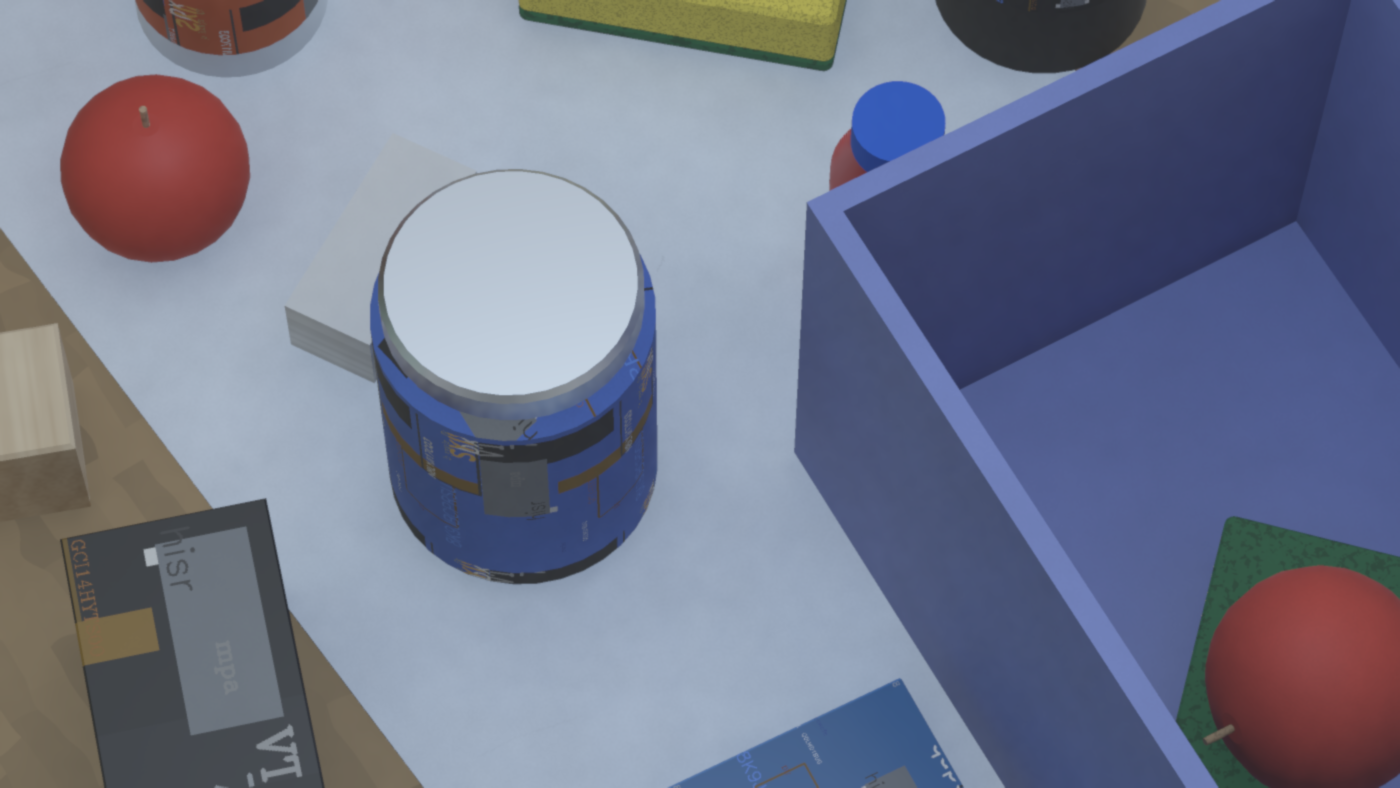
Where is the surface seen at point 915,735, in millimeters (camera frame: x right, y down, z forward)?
(69, 109, 1445)

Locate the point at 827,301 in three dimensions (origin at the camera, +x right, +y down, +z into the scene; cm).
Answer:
(3.9, -2.8, 138.7)

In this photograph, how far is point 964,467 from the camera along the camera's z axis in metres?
1.332

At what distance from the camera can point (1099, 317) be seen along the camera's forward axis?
5.011 feet

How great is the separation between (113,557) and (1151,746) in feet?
1.114

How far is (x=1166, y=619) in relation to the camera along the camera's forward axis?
147.9cm

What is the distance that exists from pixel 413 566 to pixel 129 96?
18.3cm

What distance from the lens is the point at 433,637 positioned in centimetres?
147.9

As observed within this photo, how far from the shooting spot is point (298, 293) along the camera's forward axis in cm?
150.4

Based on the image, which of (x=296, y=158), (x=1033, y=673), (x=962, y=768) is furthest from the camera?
(x=296, y=158)

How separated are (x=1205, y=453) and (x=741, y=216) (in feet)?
0.586

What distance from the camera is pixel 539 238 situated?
1.395 meters

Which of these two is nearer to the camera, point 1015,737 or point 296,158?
point 1015,737

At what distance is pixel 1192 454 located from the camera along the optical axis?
4.943 feet

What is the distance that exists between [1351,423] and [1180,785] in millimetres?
268

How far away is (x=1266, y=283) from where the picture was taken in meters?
1.536

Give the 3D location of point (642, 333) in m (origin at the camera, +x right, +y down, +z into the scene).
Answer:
(-0.018, -0.019, 1.400)

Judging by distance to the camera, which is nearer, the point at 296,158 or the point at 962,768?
the point at 962,768

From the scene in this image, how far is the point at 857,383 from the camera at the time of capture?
1398 mm

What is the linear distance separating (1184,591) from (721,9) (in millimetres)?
256

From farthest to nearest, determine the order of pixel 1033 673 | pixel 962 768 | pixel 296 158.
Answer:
1. pixel 296 158
2. pixel 962 768
3. pixel 1033 673

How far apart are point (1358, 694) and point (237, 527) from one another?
350 millimetres
